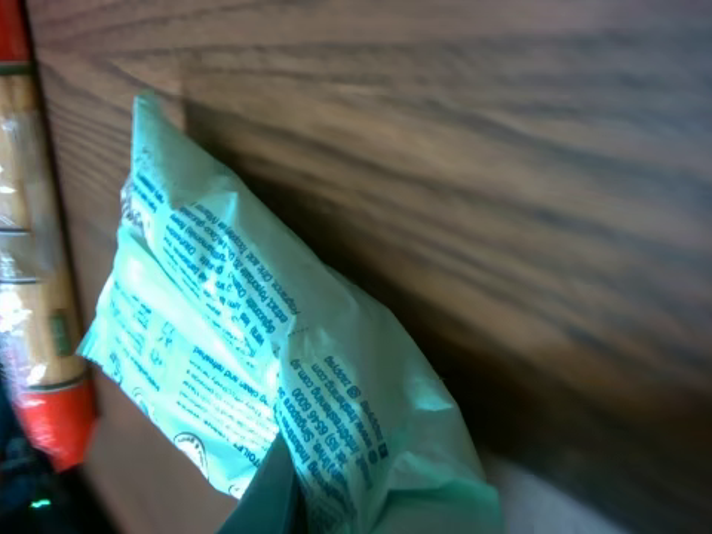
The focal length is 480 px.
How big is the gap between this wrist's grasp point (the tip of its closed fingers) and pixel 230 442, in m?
0.03

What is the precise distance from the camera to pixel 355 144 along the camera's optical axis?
0.10 meters

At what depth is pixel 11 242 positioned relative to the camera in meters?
0.23

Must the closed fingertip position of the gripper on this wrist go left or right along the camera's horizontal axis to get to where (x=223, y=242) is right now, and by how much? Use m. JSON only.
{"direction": "left", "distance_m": 0.022}

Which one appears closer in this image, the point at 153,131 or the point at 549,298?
the point at 549,298

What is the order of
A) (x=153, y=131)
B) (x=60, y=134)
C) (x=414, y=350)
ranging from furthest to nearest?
(x=60, y=134) > (x=153, y=131) > (x=414, y=350)

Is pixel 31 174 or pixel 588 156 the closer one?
pixel 588 156

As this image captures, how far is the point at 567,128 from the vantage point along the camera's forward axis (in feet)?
0.22

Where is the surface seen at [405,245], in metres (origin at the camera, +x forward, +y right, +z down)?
(0.094, 0.010, -0.004)

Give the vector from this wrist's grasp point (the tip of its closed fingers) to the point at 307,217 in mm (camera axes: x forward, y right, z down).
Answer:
(17, -8, -46)

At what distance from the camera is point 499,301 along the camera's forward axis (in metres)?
0.08

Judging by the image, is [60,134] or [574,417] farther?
[60,134]

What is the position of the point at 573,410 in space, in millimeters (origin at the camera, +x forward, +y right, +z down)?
(80, 35, 23)

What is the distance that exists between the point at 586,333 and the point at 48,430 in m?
0.33

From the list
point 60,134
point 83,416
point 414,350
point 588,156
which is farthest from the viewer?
point 83,416

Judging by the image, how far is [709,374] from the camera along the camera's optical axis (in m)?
0.07

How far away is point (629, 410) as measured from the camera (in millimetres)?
73

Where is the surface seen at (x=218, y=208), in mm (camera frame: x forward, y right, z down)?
(97, -28, -12)

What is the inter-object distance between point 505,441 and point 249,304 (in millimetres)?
54

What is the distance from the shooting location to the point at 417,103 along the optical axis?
8.3cm

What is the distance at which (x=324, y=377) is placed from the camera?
0.08m

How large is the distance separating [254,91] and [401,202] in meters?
0.05

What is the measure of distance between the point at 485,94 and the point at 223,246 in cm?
5.4

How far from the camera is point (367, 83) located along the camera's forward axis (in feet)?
0.29

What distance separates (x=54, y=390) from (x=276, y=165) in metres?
0.25

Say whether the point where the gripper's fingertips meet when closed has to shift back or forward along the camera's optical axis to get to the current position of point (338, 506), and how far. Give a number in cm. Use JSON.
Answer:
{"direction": "back", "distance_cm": 2.6}

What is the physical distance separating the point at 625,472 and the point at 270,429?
2.47 inches
